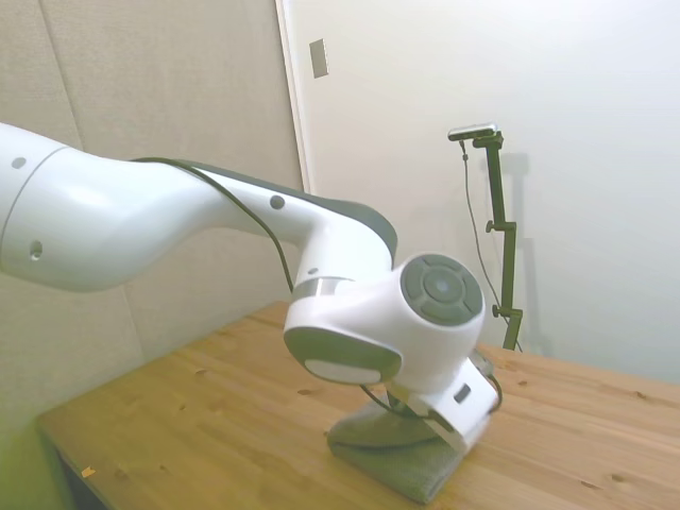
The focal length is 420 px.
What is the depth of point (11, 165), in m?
0.285
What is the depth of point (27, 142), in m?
0.301
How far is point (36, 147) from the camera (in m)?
0.302
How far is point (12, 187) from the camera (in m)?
0.281
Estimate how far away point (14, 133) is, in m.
0.305
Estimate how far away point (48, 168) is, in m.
0.295
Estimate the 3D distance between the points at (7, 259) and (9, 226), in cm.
2.6
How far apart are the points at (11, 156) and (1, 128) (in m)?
0.038
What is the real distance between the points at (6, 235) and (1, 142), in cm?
6.6
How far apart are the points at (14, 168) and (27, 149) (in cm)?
2.0
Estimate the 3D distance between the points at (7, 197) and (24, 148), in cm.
4.1
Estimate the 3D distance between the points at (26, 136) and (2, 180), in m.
0.048
